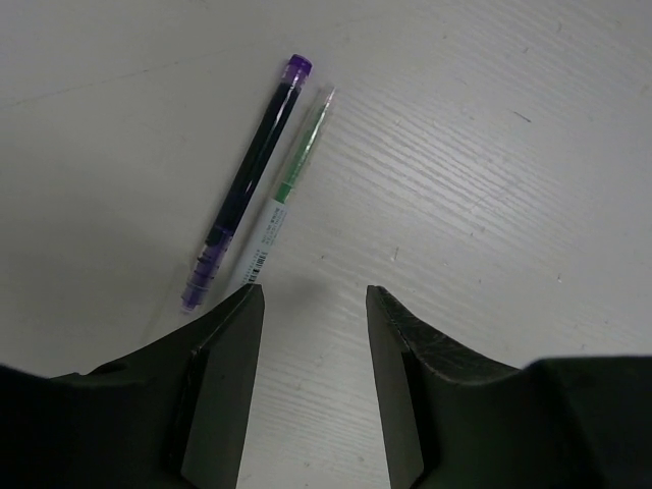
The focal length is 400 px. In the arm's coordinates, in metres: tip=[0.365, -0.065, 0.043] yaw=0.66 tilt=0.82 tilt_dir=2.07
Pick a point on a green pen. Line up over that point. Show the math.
Green pen: pixel (252, 259)
Spot straight below the gripper: (304, 281)
Offset right in the picture ≈ -0.023 m
Offset up in the picture ≈ 0.011 m
Picture right, in the arm's axes = (cos(yaw), sin(yaw)) = (cos(0.66), sin(0.66)) = (0.790, 0.613)
Picture up, in the arm's axes = (-sin(yaw), cos(yaw)) = (-0.613, 0.790)
Move = offset right · picture right + offset up · picture up = -0.023 · (0.790, 0.613) + 0.011 · (-0.613, 0.790) = (-0.025, -0.005) m
Goal = tip + move = (0.365, -0.065) + (-0.025, -0.005) = (0.340, -0.070) m
Length of the move = √((-0.025)² + (-0.005)²) = 0.025 m
Already lined up (within 0.02 m)? 0.025 ≥ 0.02, so no
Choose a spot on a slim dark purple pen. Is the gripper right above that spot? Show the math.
Slim dark purple pen: pixel (297, 70)
Spot straight below the gripper: (304, 281)
Offset right in the picture ≈ -0.003 m
Offset up in the picture ≈ 0.089 m
Picture right, in the arm's axes = (cos(yaw), sin(yaw)) = (cos(0.66), sin(0.66)) = (0.790, 0.613)
Picture up, in the arm's axes = (-sin(yaw), cos(yaw)) = (-0.613, 0.790)
Move = offset right · picture right + offset up · picture up = -0.003 · (0.790, 0.613) + 0.089 · (-0.613, 0.790) = (-0.057, 0.068) m
Goal = tip + move = (0.365, -0.065) + (-0.057, 0.068) = (0.308, 0.003) m
Length of the move = √((-0.057)² + 0.068²) = 0.089 m
Lined up (within 0.02 m)? 0.089 ≥ 0.02, so no
